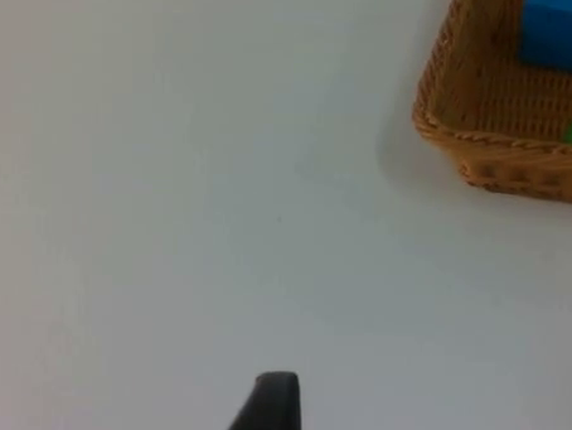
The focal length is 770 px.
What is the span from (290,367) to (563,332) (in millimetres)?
159

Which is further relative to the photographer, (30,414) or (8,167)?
(8,167)

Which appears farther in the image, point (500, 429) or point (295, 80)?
point (295, 80)

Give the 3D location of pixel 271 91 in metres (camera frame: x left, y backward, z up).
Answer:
(0.011, -0.605, 0.097)

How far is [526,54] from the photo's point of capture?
0.567 m

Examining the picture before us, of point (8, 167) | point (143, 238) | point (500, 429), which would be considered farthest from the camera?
point (8, 167)

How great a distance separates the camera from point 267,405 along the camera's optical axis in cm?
10.2

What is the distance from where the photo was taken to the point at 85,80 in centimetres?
63.7

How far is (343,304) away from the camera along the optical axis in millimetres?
472

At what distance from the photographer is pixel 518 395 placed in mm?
422

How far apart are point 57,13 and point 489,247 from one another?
444 mm

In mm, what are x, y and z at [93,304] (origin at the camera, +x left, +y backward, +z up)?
(120, -493, -56)

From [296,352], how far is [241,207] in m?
0.121

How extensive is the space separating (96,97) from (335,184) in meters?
0.216

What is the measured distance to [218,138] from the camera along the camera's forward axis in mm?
577

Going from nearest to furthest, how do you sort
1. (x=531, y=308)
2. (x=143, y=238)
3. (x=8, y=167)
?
1. (x=531, y=308)
2. (x=143, y=238)
3. (x=8, y=167)

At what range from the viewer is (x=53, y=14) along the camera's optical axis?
2.299ft

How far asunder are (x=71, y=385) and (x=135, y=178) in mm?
162

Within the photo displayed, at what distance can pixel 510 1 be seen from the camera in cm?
62.5

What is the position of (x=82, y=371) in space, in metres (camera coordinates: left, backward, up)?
(0.119, -0.463, -0.092)

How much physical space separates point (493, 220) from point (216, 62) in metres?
0.268

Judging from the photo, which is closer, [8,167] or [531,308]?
[531,308]

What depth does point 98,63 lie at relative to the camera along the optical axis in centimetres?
64.8
